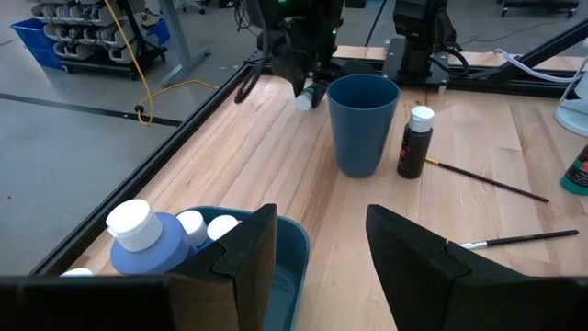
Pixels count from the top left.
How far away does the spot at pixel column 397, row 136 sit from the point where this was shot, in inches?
18.9 in.

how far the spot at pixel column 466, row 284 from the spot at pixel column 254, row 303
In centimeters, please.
4.8 cm.

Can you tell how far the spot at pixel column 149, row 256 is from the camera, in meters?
0.193 m.

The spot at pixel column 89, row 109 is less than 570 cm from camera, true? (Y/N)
Y.

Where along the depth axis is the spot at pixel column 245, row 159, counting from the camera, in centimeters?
47.3 cm.

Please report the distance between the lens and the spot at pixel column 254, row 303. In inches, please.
2.9 in.

